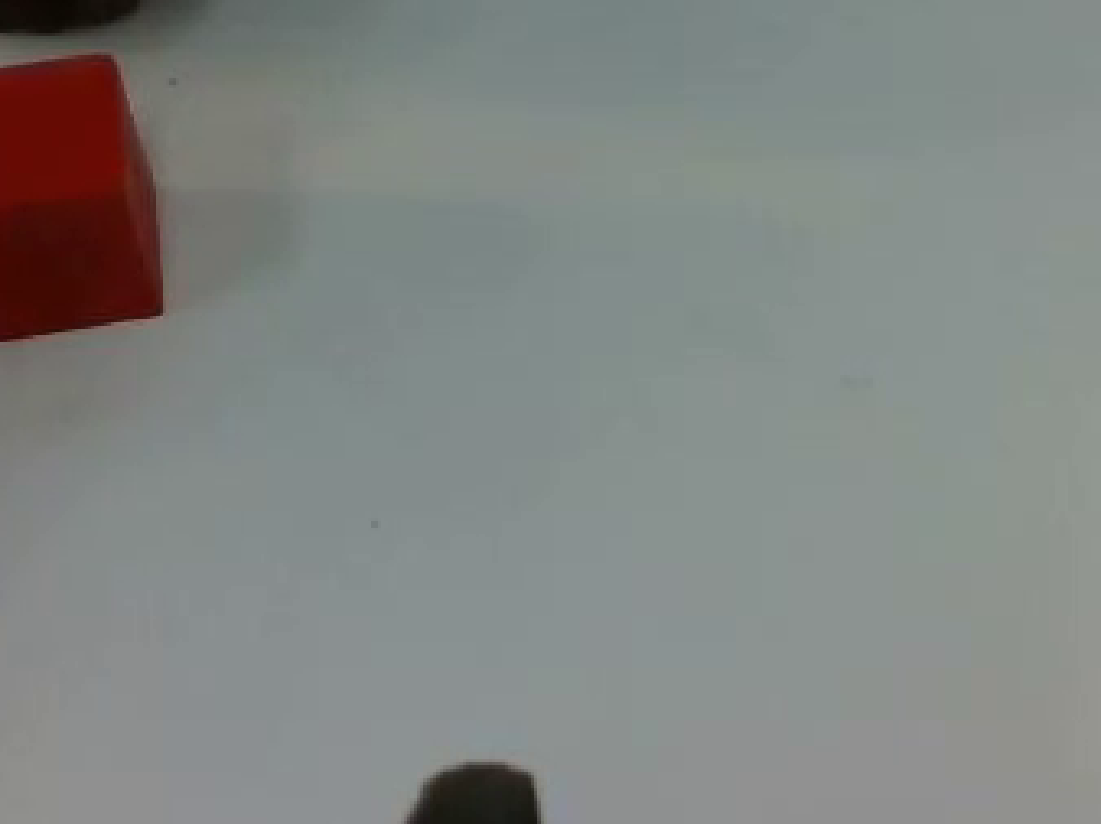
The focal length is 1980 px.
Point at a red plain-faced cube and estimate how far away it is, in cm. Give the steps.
Pixel: (40, 229)
Edge pixels: (18, 65), (57, 330)
Span in pixels = √((57 - 18)² + (330 - 65)²) = 268 px
Real span ≈ 6.6 cm
Distance = focal length · real span / span in pixels = 1980 · 6.6 / 268 = 48.8 cm
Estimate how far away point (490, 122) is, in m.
0.55
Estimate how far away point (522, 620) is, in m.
0.45
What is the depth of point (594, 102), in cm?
55.6
